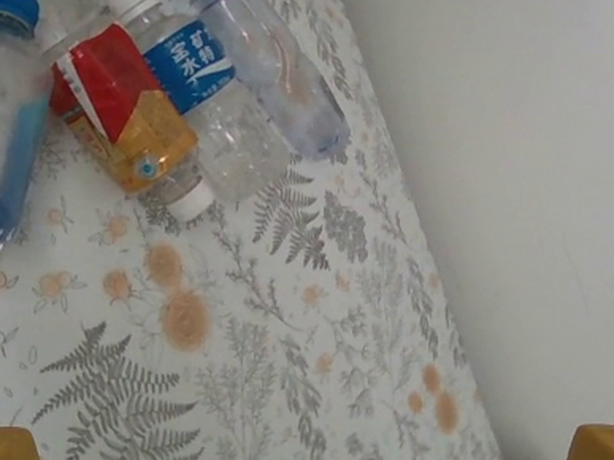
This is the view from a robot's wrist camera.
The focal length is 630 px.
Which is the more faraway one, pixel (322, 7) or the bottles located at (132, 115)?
pixel (322, 7)
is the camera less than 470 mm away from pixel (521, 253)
no
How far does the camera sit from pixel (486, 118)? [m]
0.663
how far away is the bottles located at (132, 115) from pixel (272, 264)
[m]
0.181
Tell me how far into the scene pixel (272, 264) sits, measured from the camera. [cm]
50.3
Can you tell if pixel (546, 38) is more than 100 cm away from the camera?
no
